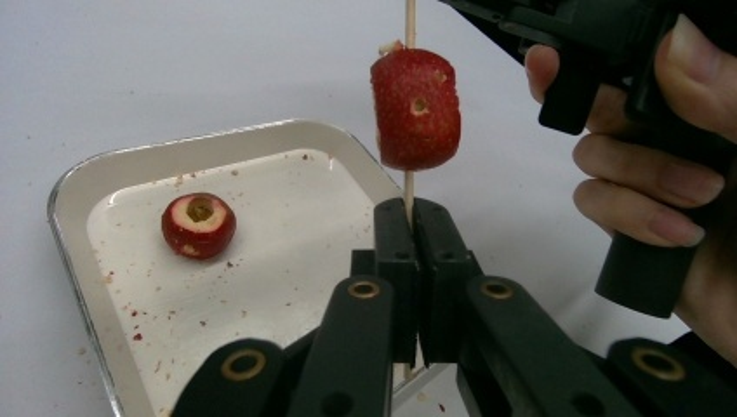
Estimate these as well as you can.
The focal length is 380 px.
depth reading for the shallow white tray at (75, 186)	155 mm
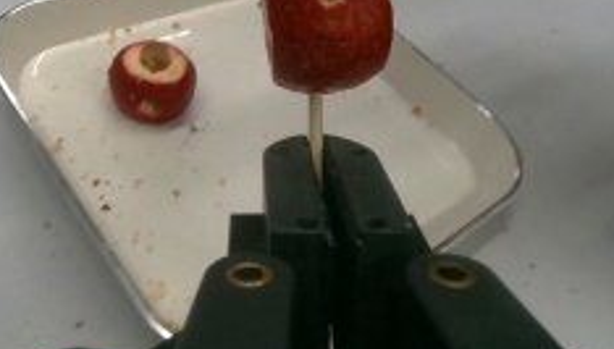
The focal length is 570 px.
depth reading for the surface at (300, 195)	85 mm
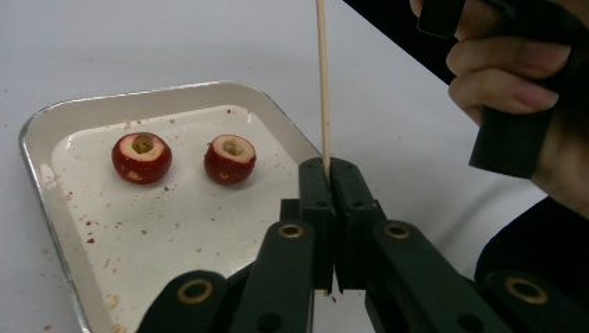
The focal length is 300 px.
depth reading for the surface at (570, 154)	128 mm
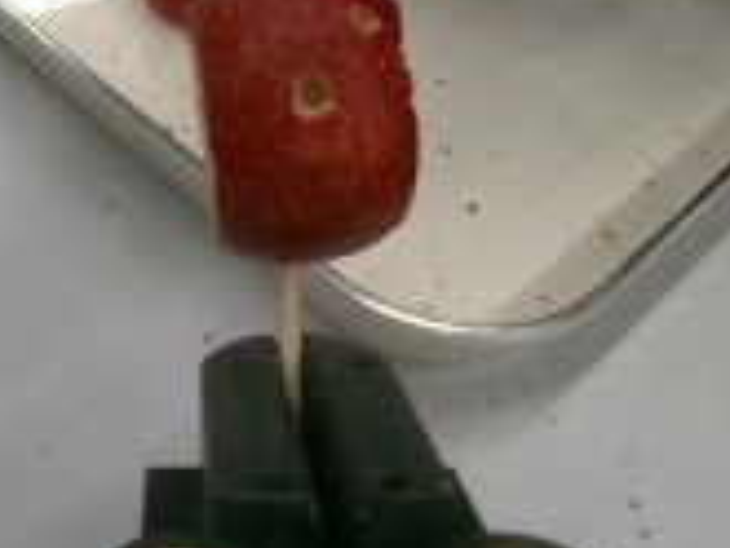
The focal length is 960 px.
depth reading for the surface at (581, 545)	150 mm
